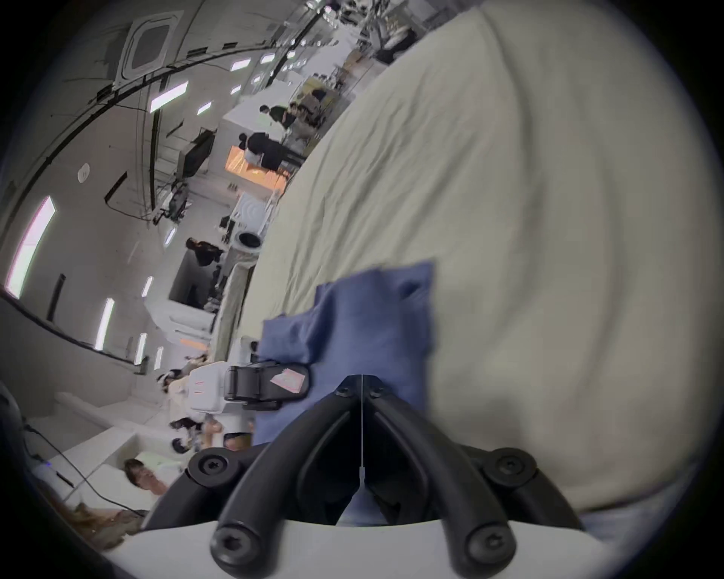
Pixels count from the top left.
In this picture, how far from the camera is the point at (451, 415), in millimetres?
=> approx. 108 millimetres
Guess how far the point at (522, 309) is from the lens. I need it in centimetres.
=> approx. 10 centimetres
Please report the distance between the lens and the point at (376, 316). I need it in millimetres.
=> approx. 159 millimetres
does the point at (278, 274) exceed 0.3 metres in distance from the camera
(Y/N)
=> Y
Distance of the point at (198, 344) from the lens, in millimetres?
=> approx. 6180 millimetres
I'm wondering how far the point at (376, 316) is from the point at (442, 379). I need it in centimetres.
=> approx. 7 centimetres
